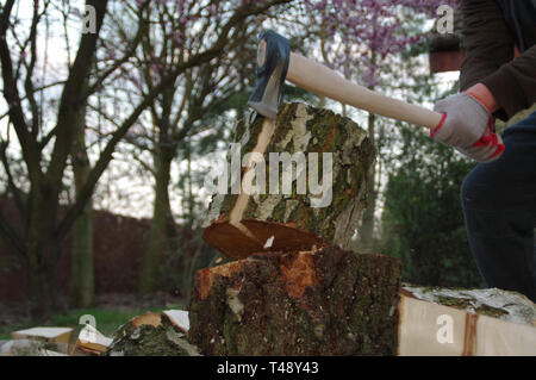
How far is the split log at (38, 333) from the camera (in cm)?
170.1
